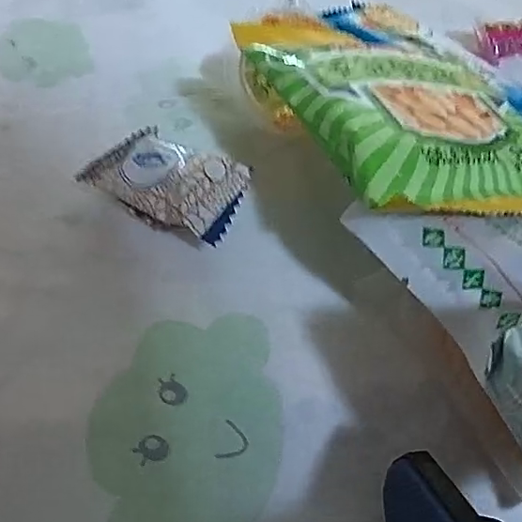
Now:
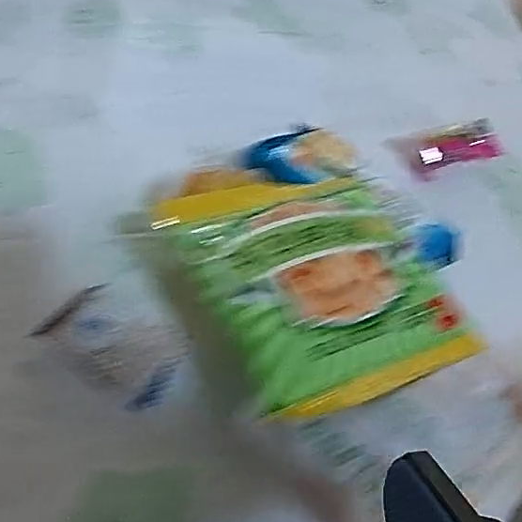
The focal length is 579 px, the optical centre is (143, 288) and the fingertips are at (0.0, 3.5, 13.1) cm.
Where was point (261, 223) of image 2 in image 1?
[335, 48]
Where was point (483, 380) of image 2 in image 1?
out of view
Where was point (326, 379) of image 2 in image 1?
[448, 186]
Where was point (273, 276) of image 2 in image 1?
[366, 86]
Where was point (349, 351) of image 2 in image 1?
[467, 166]
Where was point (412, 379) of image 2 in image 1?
out of view
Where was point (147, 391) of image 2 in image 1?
[214, 227]
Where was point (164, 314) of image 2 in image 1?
[227, 157]
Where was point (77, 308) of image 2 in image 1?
[129, 147]
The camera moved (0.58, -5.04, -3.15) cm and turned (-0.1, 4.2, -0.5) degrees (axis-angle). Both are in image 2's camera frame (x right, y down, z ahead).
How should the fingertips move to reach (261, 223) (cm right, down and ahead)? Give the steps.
Match in image 1: (335, 48)
Lens distortion: too large to triangulate
Estimated depth ~ 19.0 cm
Right of the camera = (x - centre x) * depth / focal length = (261 - 143) * 19.0 / 579 = 3.9 cm
Down from the camera = (y - centre y) * depth / focal length = (223 - 288) * 19.0 / 579 = -2.1 cm
From the fingertips = (right, down, depth) - fingertips = (3.9, -2.1, 19.0) - (0.0, 3.5, 13.1) = (3.9, -5.6, 5.9) cm
Between the fingers? no
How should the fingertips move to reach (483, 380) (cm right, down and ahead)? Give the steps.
Match in image 1: out of view, so can't triangulate
Estimated depth ~ 16.9 cm
Right of the camera ~ 11.5 cm
Down from the camera ~ 3.1 cm
From the fingertips = (right, down, depth) - fingertips = (11.5, 3.1, 16.9) - (0.0, 3.5, 13.1) = (11.5, -0.4, 3.8) cm
Between the fingers? no
